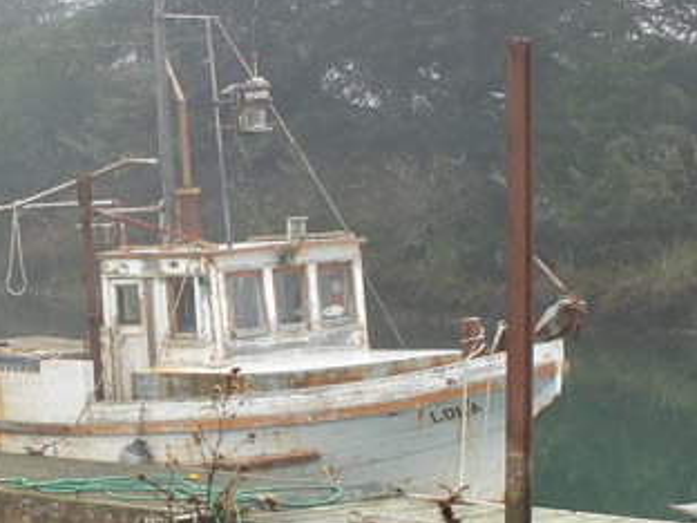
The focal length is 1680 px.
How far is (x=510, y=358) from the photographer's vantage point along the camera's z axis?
11780 mm

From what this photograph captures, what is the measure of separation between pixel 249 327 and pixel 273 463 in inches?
76.1

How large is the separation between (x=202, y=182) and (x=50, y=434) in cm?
3147

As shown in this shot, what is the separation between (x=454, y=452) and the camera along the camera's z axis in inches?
689

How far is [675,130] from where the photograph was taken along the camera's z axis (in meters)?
38.1

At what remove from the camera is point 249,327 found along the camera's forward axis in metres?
18.2

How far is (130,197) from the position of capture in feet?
164

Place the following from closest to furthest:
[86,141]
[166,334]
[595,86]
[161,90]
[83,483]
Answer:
[83,483]
[166,334]
[161,90]
[595,86]
[86,141]

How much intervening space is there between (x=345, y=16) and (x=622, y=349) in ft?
44.4

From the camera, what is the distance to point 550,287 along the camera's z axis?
3910cm

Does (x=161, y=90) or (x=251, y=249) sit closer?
(x=251, y=249)

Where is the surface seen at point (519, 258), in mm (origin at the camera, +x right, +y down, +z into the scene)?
(1173, -21, 11703)

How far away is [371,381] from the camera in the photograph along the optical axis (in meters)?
16.8

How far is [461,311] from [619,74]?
644 cm

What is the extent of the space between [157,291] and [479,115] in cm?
2513

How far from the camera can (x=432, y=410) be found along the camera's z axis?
17135 millimetres

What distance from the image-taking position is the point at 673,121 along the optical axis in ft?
127

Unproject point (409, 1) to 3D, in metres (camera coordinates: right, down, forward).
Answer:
(1.57, -6.73, 44.07)

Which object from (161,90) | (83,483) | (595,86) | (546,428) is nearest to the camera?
(83,483)

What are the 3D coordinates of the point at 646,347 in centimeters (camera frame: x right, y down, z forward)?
(609, 177, 3492)

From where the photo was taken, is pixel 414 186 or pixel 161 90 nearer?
pixel 161 90

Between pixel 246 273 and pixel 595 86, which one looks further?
pixel 595 86

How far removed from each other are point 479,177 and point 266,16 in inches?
326
